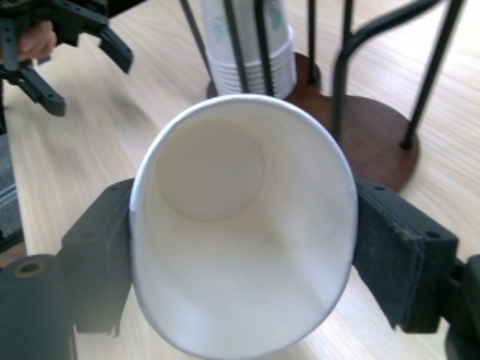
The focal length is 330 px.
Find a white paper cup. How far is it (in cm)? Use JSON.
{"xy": [243, 201], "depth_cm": 16.0}
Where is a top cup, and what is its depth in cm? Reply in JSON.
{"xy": [216, 26], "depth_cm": 23.6}
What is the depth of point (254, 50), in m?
0.241
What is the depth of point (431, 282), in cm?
6.7
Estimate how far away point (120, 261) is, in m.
0.076
